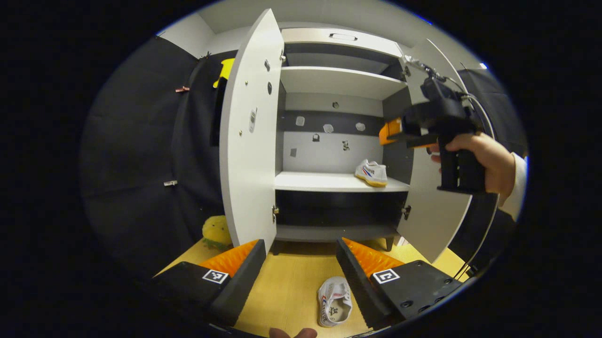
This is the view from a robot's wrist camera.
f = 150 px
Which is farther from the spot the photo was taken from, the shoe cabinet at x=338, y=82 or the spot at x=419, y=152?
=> I'd go with the shoe cabinet at x=338, y=82.
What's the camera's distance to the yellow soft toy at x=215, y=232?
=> Roughly 53.7 centimetres from the viewpoint.
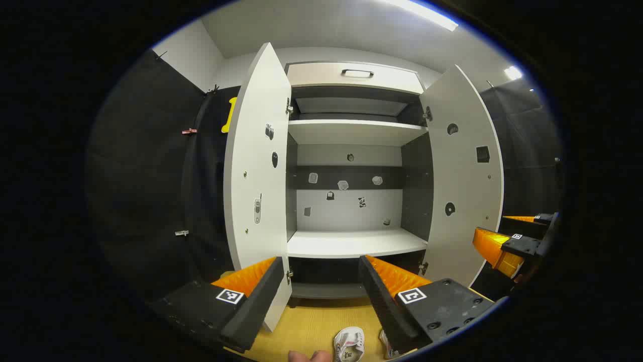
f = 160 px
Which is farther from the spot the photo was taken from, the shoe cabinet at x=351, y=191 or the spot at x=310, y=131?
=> I'd go with the shoe cabinet at x=351, y=191.
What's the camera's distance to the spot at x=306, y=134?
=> Roughly 57.4 centimetres from the viewpoint.
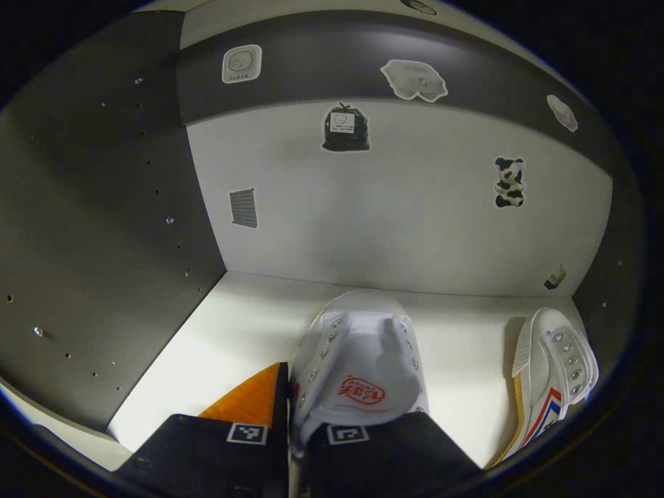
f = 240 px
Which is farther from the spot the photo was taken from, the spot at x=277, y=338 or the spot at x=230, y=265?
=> I'd go with the spot at x=230, y=265.
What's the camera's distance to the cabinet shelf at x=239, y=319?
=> Roughly 19.9 centimetres from the viewpoint.
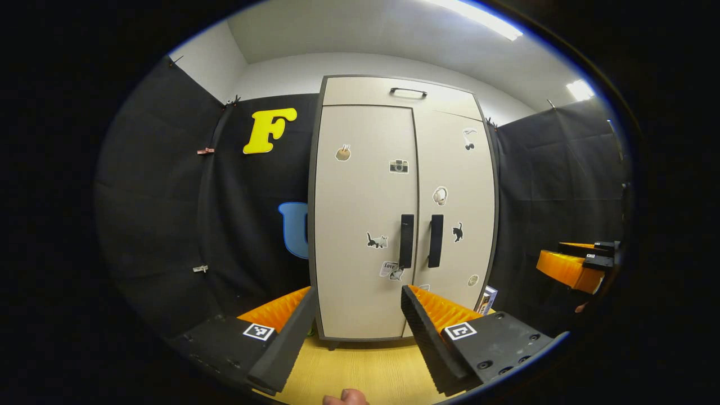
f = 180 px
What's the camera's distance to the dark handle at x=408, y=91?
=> Roughly 43.4 centimetres from the viewpoint.
